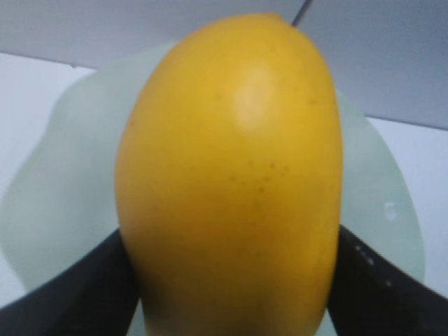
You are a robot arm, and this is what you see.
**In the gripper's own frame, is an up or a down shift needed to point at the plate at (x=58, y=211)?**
Down.

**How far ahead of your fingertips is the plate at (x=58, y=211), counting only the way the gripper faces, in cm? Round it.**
7 cm.

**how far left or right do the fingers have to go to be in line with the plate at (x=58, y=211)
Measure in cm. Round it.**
10 cm to the left.

